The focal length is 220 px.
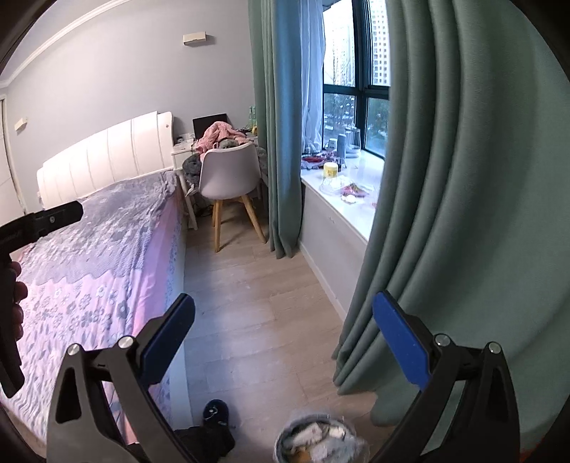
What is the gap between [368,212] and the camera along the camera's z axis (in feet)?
2.844

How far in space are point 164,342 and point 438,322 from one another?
0.495 meters

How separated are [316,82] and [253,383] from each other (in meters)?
1.777

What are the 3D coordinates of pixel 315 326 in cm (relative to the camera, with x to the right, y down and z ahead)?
(17.3, 47.9, 107.6)

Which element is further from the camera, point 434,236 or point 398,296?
point 398,296

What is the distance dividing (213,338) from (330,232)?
32.13 inches

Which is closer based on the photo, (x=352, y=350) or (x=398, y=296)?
(x=398, y=296)

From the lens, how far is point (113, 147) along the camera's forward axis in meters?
1.376

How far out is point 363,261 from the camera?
1.840 feet

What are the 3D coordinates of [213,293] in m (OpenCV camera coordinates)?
(-0.432, 0.357, 1.269)

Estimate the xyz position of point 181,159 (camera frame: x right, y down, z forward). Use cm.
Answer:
(-75.9, -57.1, 144.0)

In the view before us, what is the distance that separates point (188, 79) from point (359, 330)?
2135 millimetres

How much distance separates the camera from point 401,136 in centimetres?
30.9

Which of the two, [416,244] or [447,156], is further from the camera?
[416,244]

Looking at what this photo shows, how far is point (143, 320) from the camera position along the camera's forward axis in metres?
0.600

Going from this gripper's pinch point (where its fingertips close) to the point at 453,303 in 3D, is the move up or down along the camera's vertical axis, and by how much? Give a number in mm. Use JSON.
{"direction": "down", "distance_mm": 93}

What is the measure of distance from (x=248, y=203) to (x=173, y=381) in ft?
4.019

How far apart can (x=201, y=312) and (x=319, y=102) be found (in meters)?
1.549

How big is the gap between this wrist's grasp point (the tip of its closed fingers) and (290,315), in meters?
1.091

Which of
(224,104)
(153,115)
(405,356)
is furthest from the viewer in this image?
(224,104)

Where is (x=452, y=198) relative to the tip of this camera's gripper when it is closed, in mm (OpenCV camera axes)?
(228, -87, 96)

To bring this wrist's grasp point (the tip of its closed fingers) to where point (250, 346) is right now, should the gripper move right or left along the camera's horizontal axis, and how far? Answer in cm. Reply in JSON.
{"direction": "left", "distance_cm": 16.1}

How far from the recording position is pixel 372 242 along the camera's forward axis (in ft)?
1.640

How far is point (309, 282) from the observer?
133.4 centimetres

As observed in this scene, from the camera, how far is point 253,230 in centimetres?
181.0

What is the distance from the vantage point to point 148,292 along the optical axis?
28.23 inches

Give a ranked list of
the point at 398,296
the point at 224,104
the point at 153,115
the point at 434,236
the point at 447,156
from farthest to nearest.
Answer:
1. the point at 224,104
2. the point at 153,115
3. the point at 398,296
4. the point at 434,236
5. the point at 447,156
